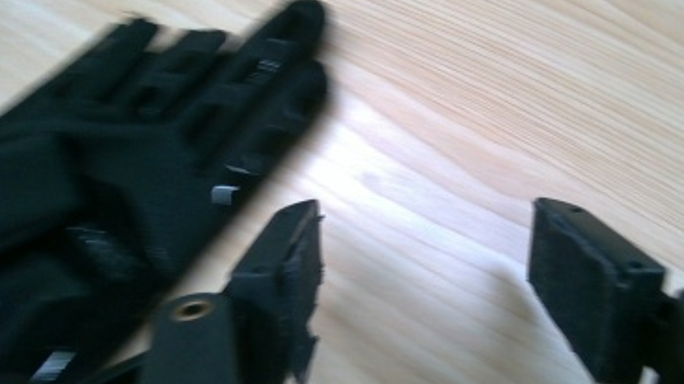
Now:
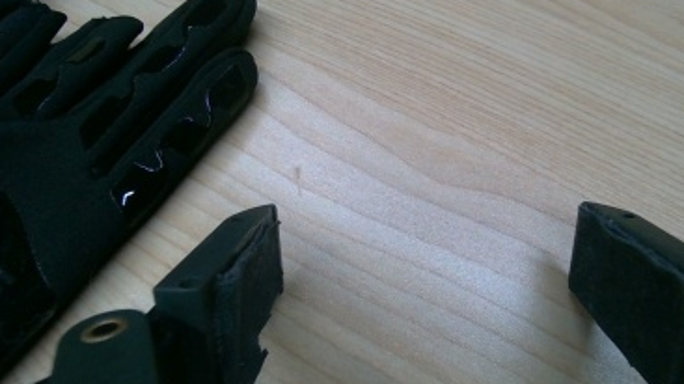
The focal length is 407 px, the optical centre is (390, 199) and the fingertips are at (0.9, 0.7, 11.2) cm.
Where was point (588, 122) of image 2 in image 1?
[641, 141]
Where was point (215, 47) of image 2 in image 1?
[294, 59]
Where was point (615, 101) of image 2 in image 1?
[668, 121]
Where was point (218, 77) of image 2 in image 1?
[296, 87]
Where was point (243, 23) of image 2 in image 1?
[320, 37]
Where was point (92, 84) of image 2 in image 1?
[190, 92]
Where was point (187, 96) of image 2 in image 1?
[271, 105]
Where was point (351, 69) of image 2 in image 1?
[418, 83]
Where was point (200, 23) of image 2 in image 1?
[282, 36]
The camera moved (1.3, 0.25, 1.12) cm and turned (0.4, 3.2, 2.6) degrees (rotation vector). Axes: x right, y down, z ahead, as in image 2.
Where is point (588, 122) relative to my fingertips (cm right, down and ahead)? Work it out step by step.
In image 1: (641, 141)
Lens distortion: small, but there's too little parallax to triangulate reliably
Estimated depth ≈ 13.1 cm
Right of the camera = (x - centre x) * depth / focal length = (588 - 390) * 13.1 / 407 = 6.4 cm
Down from the camera = (y - centre y) * depth / focal length = (122 - 199) * 13.1 / 407 = -2.5 cm
Offset = (right, down, depth) - fingertips = (6.4, -2.5, 13.1) - (0.9, 0.7, 11.2) = (5.5, -3.2, 1.9) cm
Would closing now pinch that exact spot? no
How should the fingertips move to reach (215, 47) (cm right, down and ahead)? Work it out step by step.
In image 1: (294, 59)
Lens distortion: small
With the camera's turn undone = (294, 59) rotated by (-0.4, -3.2, -2.6) degrees = (264, 65)
Disparity in x = 264 - 215 = 49 px
Pixels from centre = 264 - 390 = -126 px
Depth = (focal length * move right - pixels from centre * move ahead) / disparity = (407 * 1.3 - (-126) * 1.12) / 49 = (529.1 - (-141.12)) / 49 = 670.22 / 49 = 13.7 cm
Right of the camera = (x - centre x) * depth / focal length = (215 - 390) * 13.7 / 407 = -5.9 cm
Down from the camera = (y - centre y) * depth / focal length = (47 - 199) * 13.7 / 407 = -5.1 cm
Offset = (right, down, depth) - fingertips = (-5.9, -5.1, 13.7) - (0.9, 0.7, 11.2) = (-6.8, -5.8, 2.5) cm
Would closing now pinch that exact spot? no
